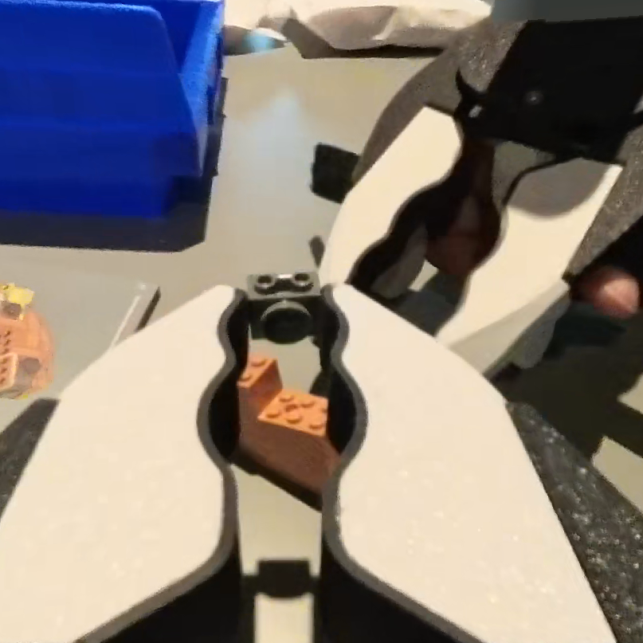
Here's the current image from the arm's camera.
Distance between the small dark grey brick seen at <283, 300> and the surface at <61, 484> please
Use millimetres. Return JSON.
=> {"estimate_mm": 69}
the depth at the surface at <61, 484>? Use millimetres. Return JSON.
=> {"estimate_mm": 77}
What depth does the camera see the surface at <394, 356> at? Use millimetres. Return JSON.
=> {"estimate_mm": 105}
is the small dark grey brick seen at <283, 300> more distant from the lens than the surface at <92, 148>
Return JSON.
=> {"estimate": false}
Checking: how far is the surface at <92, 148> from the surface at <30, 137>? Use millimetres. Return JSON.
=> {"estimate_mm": 27}
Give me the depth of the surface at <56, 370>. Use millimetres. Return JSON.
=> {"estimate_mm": 235}
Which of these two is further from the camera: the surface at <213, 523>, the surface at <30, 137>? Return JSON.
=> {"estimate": "surface at <30, 137>"}
